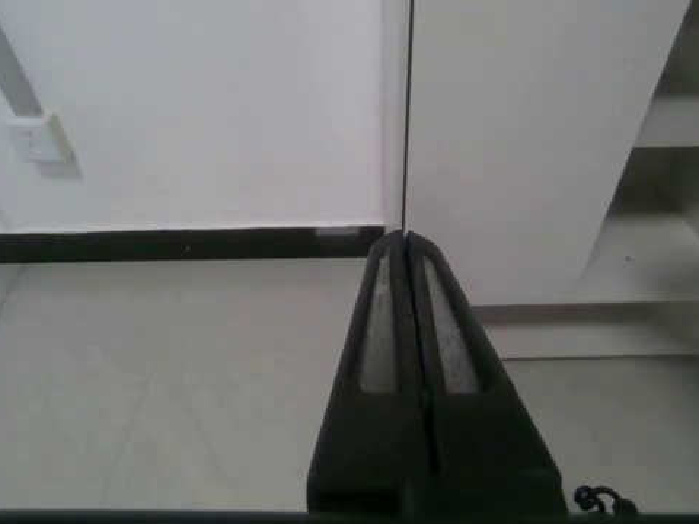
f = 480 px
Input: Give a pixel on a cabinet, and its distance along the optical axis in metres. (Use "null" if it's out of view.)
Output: (529, 131), 0.535 m
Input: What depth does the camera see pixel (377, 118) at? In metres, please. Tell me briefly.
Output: Around 0.819 m.
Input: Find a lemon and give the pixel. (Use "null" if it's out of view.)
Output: null
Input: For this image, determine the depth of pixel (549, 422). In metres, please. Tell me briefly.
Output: About 0.729 m from the camera.
